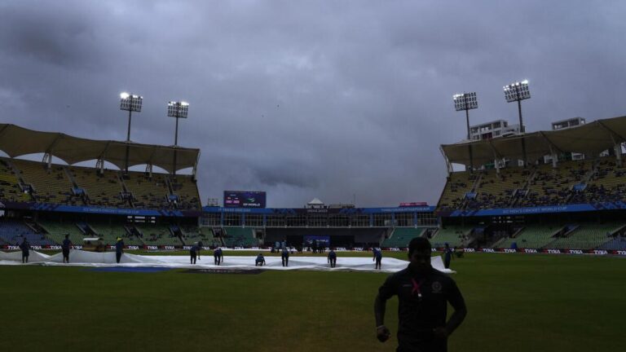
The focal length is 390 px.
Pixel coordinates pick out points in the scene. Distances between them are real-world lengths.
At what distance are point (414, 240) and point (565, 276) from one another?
71.7 ft

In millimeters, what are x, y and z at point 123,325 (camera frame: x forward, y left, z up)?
(8984, 4330, -3418)

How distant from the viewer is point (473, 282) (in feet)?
61.6

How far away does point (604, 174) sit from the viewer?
6438 centimetres

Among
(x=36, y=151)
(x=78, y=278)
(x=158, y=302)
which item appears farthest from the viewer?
(x=36, y=151)

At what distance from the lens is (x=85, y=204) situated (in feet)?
225

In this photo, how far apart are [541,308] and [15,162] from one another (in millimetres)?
84452

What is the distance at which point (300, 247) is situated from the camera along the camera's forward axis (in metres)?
61.1

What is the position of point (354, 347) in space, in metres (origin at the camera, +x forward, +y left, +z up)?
(7.53, -0.79, -3.29)

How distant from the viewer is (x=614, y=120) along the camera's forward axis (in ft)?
196

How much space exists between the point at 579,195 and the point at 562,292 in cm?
5651

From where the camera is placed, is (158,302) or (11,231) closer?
(158,302)

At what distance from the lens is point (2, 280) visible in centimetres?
1703

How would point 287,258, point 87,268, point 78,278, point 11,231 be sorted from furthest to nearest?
point 11,231
point 287,258
point 87,268
point 78,278

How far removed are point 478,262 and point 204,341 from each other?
102 ft

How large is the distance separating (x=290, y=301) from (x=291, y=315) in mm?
2266

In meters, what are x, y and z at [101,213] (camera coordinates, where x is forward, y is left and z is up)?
(67.75, 36.45, -6.39)

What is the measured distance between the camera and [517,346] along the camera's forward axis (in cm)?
763

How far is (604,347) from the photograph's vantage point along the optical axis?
7.55 m

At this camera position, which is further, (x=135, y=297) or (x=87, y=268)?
(x=87, y=268)

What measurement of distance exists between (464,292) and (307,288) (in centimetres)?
610

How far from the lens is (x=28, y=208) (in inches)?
2379
